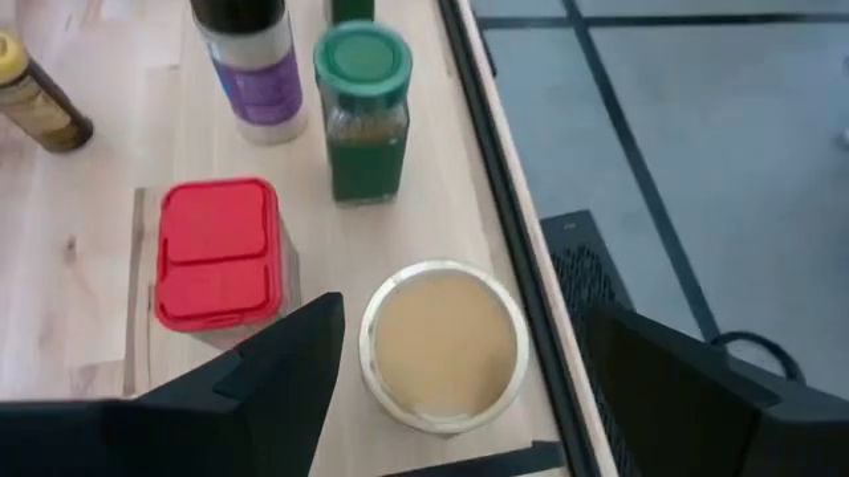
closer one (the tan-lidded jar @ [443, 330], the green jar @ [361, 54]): the tan-lidded jar
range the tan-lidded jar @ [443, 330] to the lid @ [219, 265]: 9.6 cm
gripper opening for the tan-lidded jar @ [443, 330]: 5.7 cm
